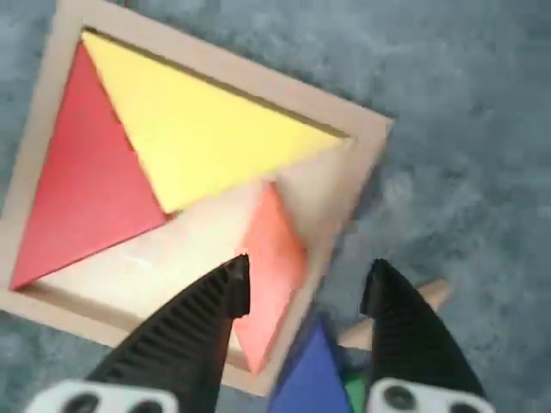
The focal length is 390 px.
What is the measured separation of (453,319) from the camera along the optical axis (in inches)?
6.33

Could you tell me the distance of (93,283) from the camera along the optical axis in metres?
0.159

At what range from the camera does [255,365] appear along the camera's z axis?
0.157m

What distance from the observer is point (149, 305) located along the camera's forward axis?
0.160 meters

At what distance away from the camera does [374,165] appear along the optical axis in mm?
150

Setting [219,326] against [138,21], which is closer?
[219,326]

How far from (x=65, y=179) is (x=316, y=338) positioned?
0.112 metres

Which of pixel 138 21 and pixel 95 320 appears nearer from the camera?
pixel 138 21

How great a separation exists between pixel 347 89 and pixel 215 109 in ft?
0.161

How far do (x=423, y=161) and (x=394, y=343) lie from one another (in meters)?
0.082

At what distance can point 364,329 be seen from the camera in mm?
157

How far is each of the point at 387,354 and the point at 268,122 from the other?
84mm

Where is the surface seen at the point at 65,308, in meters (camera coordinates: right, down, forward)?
(-0.080, 0.042, 0.153)

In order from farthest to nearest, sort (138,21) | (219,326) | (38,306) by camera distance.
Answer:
(38,306) → (138,21) → (219,326)

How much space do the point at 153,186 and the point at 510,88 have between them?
5.28 inches

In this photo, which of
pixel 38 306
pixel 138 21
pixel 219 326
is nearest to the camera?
pixel 219 326

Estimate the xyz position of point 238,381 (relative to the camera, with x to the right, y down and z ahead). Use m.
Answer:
(-0.013, 0.073, 0.158)

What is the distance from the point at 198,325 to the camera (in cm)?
9.3

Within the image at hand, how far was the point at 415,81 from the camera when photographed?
14.3 cm

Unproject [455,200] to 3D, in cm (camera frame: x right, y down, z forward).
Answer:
(7.1, -0.1, 15.1)

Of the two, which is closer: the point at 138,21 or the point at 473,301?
the point at 138,21

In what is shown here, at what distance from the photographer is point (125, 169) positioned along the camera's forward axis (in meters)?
0.140

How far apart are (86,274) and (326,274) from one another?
9.7cm
